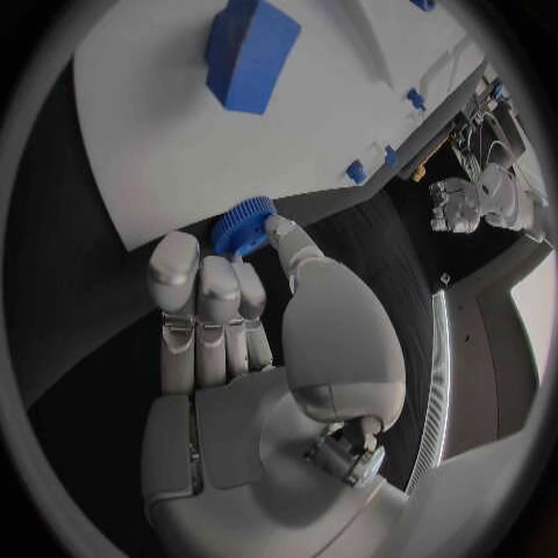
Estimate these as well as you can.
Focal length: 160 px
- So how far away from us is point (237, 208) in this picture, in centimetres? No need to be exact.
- 11 cm
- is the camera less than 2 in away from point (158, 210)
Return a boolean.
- False
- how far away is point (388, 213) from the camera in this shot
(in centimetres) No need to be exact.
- 159 cm
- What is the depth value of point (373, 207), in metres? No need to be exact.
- 1.42 m
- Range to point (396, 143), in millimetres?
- 179 mm
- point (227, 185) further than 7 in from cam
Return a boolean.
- False
